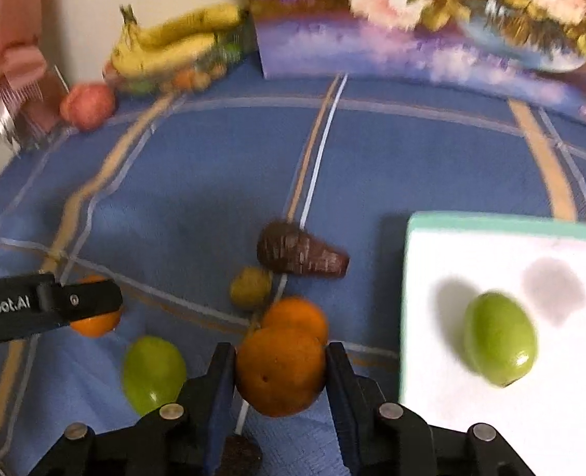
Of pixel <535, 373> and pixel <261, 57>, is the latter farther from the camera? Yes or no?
yes
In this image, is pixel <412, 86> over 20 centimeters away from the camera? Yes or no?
yes
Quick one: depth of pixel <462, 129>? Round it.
around 24 centimeters
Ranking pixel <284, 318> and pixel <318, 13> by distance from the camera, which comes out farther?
pixel <318, 13>
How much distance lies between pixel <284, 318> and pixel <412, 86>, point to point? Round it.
around 28 centimeters
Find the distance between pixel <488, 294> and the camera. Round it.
around 14 centimeters
